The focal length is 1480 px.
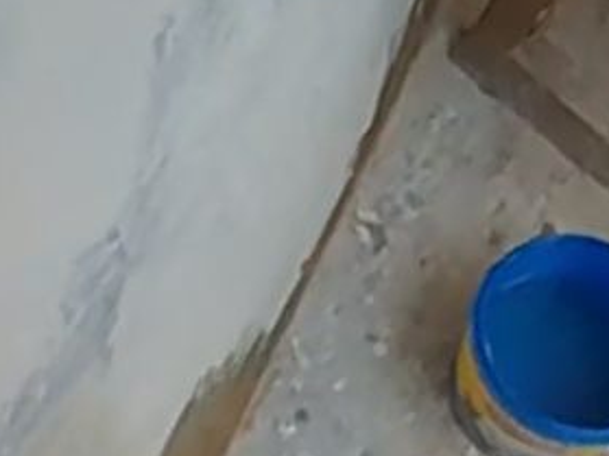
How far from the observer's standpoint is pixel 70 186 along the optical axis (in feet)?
1.961

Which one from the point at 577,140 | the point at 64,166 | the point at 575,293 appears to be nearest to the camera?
the point at 64,166

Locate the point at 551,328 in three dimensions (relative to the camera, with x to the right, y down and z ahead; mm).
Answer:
(191, 77, 1175)

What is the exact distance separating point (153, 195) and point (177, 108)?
0.045 m

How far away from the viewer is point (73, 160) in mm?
588

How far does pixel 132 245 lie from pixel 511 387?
1.695 ft

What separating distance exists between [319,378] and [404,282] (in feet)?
0.411

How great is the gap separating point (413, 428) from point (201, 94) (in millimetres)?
648

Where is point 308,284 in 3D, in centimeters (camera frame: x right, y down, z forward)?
(0.4, 5.0, 131.9)

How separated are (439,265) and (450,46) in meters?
0.221

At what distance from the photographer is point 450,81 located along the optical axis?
55.80 inches

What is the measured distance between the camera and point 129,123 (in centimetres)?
62.9

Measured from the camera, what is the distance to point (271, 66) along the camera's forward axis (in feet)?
2.718

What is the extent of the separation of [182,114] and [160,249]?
9.0 cm

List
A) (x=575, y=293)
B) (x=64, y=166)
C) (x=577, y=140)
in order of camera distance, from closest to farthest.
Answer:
1. (x=64, y=166)
2. (x=575, y=293)
3. (x=577, y=140)

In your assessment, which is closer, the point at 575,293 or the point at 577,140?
the point at 575,293

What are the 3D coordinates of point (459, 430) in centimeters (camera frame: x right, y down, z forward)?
(13.3, 17.4, 130.4)

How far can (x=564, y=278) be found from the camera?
119.0 centimetres

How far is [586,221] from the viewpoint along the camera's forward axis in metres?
1.403

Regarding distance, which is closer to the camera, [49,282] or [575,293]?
[49,282]

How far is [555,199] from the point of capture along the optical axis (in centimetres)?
140.9

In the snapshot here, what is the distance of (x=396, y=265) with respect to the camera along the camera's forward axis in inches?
53.72
